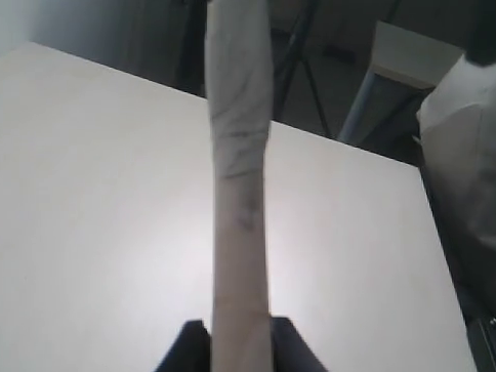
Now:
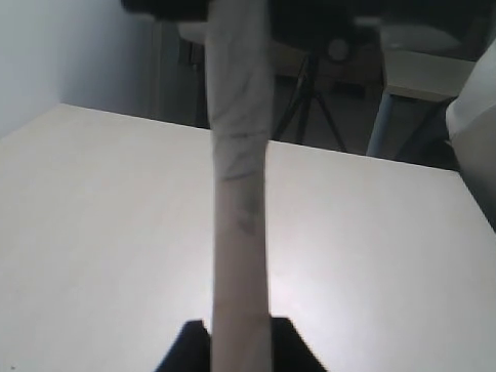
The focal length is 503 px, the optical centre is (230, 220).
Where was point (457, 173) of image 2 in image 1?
[421, 168]
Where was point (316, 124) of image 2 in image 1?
[298, 92]
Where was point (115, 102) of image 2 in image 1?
[90, 46]
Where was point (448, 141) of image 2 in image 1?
[417, 137]
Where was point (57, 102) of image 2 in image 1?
[26, 41]
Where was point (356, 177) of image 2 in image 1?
[322, 161]
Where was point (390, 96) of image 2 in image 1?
[374, 75]
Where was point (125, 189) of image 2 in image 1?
[86, 148]
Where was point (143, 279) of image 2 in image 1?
[91, 248]
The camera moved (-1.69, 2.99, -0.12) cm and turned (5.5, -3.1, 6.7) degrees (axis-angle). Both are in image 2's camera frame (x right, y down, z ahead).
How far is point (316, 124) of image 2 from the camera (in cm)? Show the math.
In image 1: (298, 92)
Lens distortion: small
With the camera's turn undone = (298, 92) rotated by (-5.5, 3.1, -6.7) degrees = (312, 133)
Parallax in y = 133 − 124 = 9 px, too small to triangulate
Depth by eye ≈ 268.4 cm
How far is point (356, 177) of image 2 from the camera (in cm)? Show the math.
In image 1: (322, 161)
Lens distortion: small
With the camera's turn undone = (322, 161) rotated by (-5.5, 3.1, -6.7) degrees = (345, 197)
Parallax in y = 197 − 177 = 20 px
Pixels from centre = 197 − 220 = -23 px
Depth = (focal length × move down − pixels from centre × move ahead) / parallax = (503 × 2.99 − (-23) × (-0.12)) / 20 = (1503.97 − 2.76) / 20 = 1501.21 / 20 = 75.1 cm
